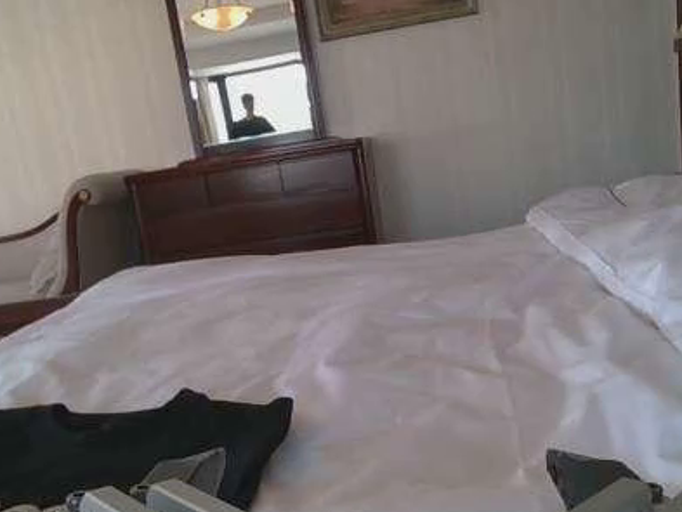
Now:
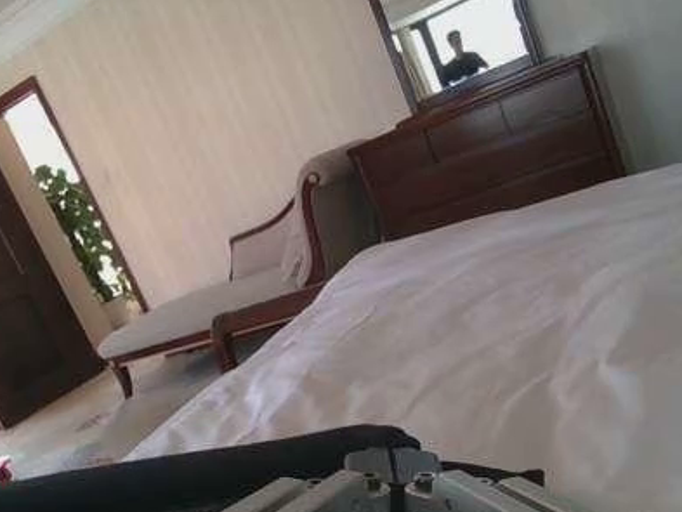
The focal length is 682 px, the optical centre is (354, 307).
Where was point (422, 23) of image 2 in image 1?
[221, 78]
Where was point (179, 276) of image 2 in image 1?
out of view
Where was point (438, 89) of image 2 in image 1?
[224, 140]
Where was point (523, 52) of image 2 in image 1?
[307, 126]
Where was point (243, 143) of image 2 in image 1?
[11, 144]
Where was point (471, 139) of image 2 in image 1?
[247, 192]
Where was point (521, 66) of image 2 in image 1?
[304, 138]
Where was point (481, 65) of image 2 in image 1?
[269, 129]
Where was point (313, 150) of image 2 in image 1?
[88, 168]
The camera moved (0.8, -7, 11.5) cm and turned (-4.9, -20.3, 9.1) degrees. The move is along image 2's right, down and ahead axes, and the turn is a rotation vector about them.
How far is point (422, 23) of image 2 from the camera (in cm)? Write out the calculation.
Same point in image 1: (221, 78)
Lens distortion: small
Without the rotation = (221, 78) rotated by (4.9, 20.3, -9.1) degrees = (424, 20)
Parallax in y = 20 − 23 = -3 px, too small to triangulate
Depth ≈ 337.7 cm
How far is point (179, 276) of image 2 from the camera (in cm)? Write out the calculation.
Same point in image 1: out of view, so can't triangulate
Depth ≈ 465.6 cm
